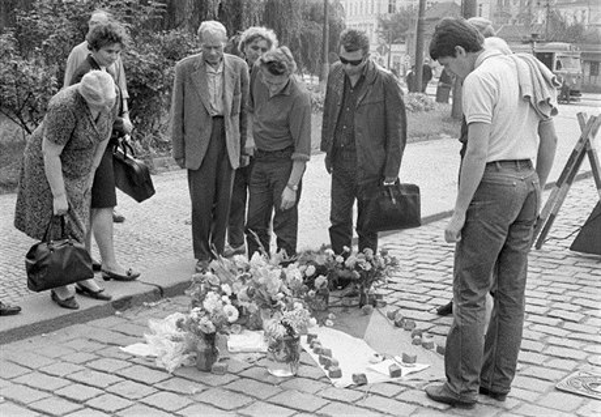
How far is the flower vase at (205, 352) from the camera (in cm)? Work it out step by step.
Edge pixels: (209, 333), (205, 371)
True size ≈ 21.3 cm
Apparent size = √((209 - 205)² + (371 - 333)²) = 38 px
Focal length ≈ 870 px
Depth = focal length × true size / apparent size = 870 × 21.3 / 38 = 487.7 cm
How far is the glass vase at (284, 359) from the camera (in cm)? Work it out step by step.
Edge pixels: (285, 337), (284, 377)
True size ≈ 22.4 cm
Apparent size = √((285 - 284)² + (377 - 337)²) = 40 px
Depth = focal length × true size / apparent size = 870 × 22.4 / 40 = 487.2 cm
